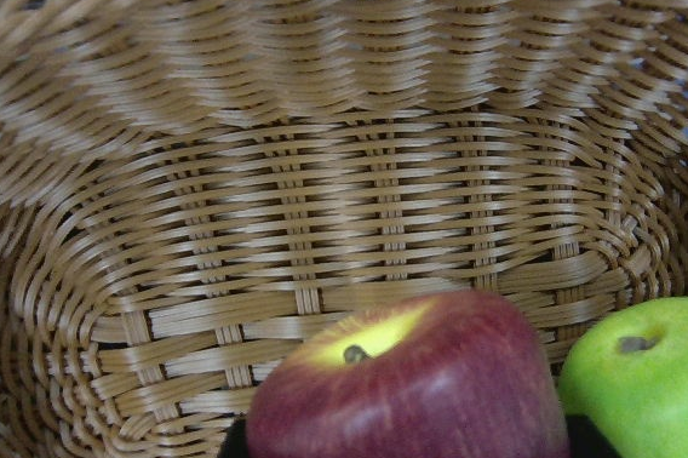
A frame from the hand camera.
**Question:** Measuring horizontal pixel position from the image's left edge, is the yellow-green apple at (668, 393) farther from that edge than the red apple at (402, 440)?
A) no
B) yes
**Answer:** B

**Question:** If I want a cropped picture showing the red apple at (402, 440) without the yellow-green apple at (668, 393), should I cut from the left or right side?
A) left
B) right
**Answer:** B

